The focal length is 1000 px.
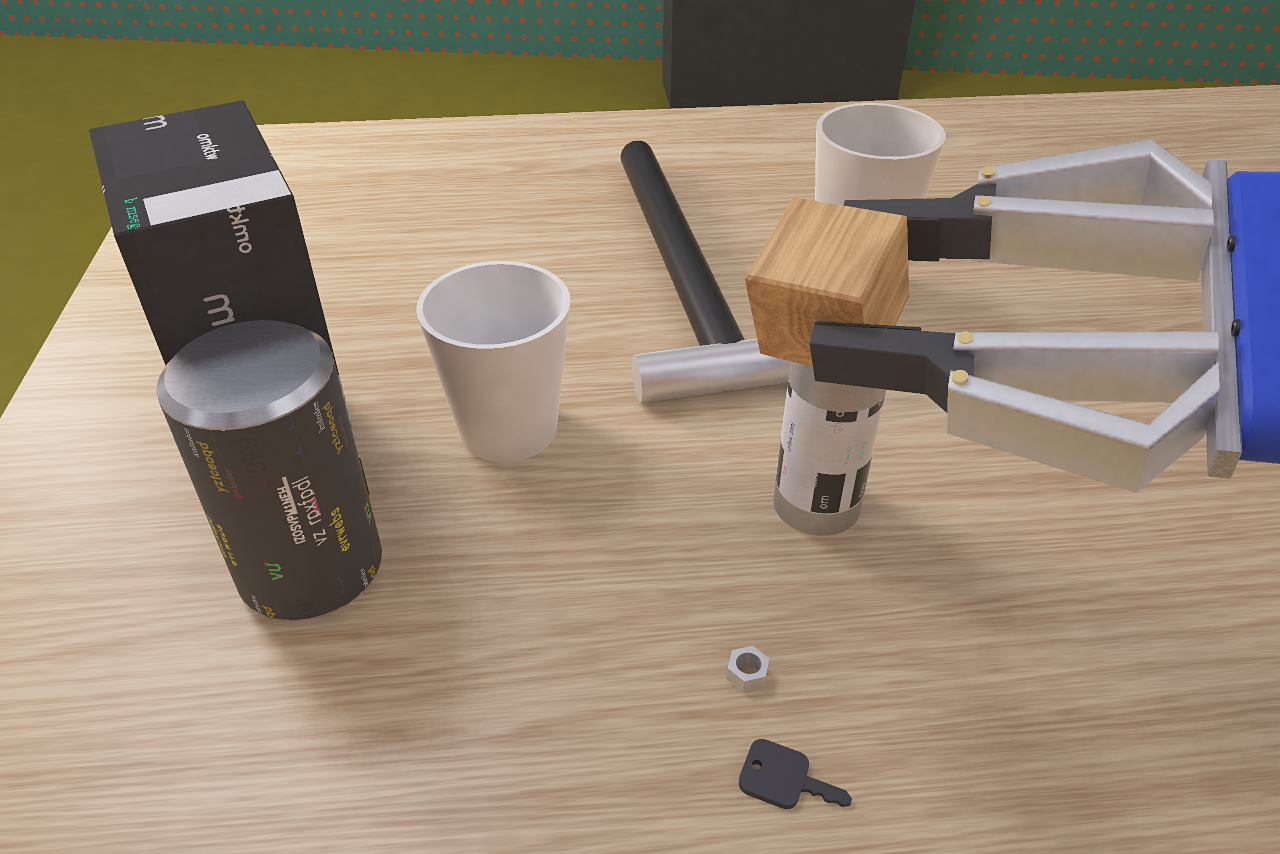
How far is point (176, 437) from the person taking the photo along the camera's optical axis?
382 millimetres

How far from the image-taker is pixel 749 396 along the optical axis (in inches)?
22.21

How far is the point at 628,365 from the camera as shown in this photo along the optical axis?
585 millimetres

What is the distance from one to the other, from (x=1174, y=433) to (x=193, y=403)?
32.5 cm

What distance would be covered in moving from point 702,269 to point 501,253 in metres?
0.146

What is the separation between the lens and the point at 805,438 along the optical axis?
450mm

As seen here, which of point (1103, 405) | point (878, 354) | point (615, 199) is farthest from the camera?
point (615, 199)

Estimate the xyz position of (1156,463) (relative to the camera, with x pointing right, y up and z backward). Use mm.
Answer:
(143, -10, -278)

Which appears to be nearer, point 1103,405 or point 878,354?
point 878,354

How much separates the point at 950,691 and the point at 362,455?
12.26 inches

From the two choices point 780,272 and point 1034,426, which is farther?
point 780,272

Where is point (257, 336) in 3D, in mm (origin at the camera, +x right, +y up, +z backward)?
(-153, 36, -402)

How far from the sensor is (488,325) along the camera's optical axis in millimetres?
532

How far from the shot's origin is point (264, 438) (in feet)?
1.226

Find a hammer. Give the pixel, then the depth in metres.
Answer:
(698, 300), 0.594 metres

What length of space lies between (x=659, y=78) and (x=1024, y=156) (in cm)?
227.2

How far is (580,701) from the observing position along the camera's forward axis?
0.417 meters

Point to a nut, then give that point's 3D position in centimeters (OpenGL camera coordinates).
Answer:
(748, 659), at (4.6, -9.9, -42.8)

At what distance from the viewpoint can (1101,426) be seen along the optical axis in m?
0.274
